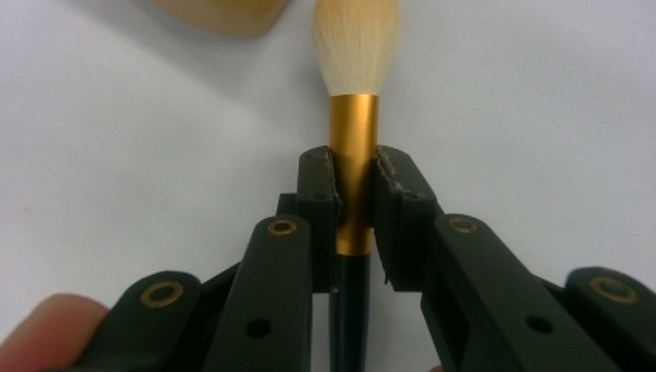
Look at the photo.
Operator: Find the distance between the brush located at (x=355, y=132) and the camera.
Robot: It's about 8.5 centimetres away.
Operator: Give the depth of the cup located at (x=220, y=16) relative to the camera.
Robot: Maybe 10.4 centimetres.
Operator: How distant is the brush located at (x=355, y=132) from point (x=576, y=118)?
Robot: approx 8.6 centimetres
Operator: Tell me the distance between the camera and point (x=624, y=191).
Robot: It's 11.6 centimetres away.
Operator: From where this photo was taken, how far away is point (x=458, y=101)?
Robot: I'd say 11.8 centimetres.
Operator: Give the 3D distance separating the cup located at (x=220, y=16) and point (x=458, y=101).
Robot: approx 8.4 centimetres
